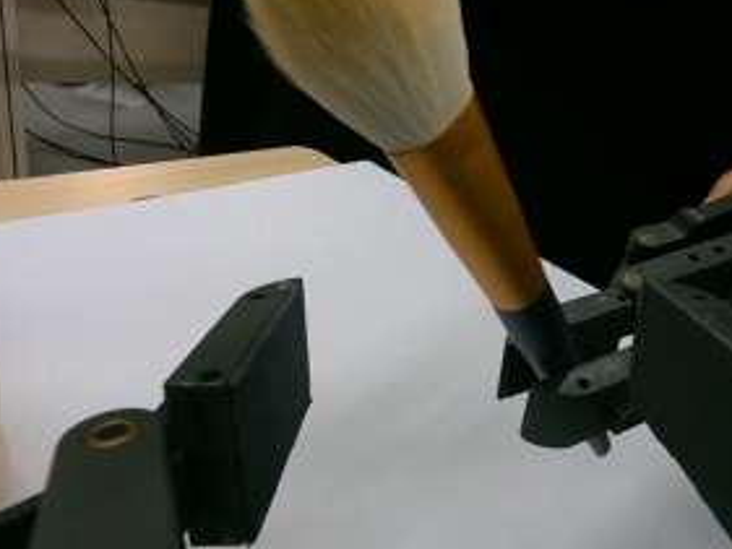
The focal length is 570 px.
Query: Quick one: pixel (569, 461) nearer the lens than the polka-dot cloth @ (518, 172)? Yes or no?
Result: This photo doesn't show any polka-dot cloth.
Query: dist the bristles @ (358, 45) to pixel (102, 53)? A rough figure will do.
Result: ~172 centimetres
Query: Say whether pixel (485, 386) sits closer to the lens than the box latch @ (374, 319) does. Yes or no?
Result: I'd need a view that shows the box latch, and this one doesn't.
